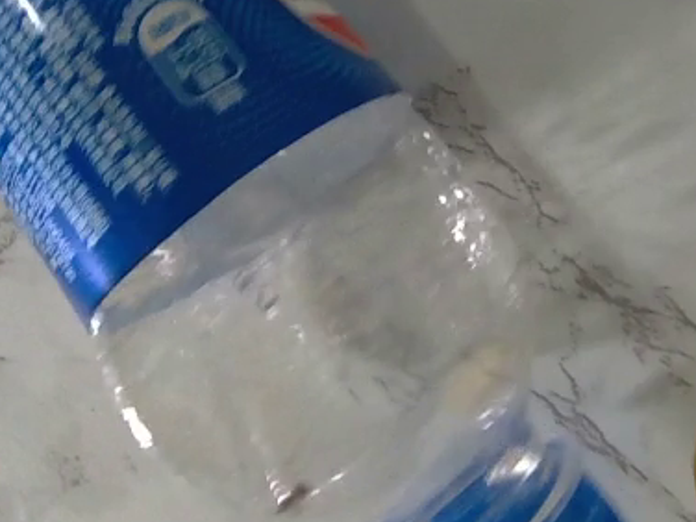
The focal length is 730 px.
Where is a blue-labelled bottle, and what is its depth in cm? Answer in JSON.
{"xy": [284, 265], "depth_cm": 8.1}
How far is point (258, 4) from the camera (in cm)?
9.2
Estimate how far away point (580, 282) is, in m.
0.122
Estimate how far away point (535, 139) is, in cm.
12.6
